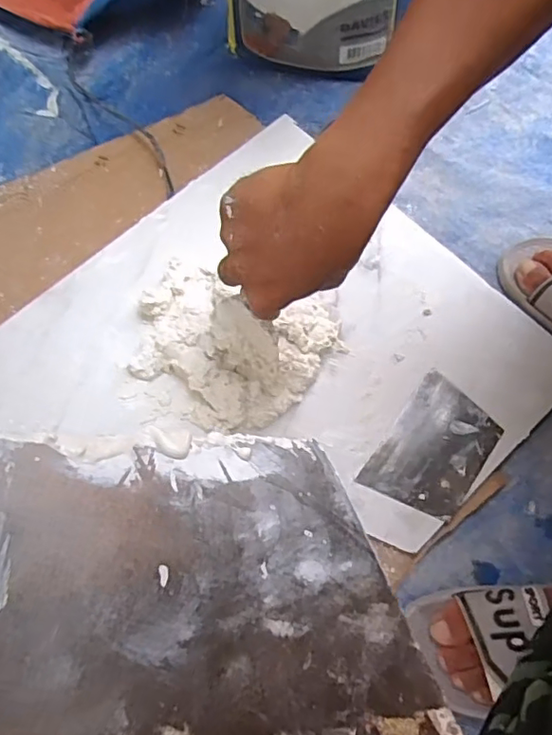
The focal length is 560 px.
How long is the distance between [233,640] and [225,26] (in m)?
0.877

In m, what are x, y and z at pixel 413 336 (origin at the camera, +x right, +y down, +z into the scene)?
(0.153, -0.034, 0.623)

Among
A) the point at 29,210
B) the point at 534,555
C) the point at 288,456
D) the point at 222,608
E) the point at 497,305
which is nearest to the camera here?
the point at 222,608

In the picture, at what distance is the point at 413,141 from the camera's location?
297 millimetres

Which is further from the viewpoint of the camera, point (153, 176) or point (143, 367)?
point (153, 176)

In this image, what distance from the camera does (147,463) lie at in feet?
0.438

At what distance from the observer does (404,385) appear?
1.971 ft

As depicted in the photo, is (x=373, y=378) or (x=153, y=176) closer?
(x=373, y=378)

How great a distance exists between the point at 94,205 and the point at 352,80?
1.250 ft

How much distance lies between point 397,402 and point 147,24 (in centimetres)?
64.1

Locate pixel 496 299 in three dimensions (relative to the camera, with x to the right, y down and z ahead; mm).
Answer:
(254, -78, 642)

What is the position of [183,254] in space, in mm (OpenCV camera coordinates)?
(-109, -133, 657)

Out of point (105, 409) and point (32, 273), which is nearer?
point (105, 409)

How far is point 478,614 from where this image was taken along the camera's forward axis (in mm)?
502

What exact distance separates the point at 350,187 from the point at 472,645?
0.427 m

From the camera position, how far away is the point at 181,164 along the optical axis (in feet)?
2.368

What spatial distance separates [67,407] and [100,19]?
547 millimetres

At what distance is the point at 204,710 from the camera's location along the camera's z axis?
0.097 m

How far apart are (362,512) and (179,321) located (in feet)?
0.909

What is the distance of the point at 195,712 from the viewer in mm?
96

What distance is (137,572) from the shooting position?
109 millimetres

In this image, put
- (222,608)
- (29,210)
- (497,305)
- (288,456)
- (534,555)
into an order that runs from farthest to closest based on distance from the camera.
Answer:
1. (29,210)
2. (497,305)
3. (534,555)
4. (288,456)
5. (222,608)

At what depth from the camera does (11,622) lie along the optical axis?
0.294 ft
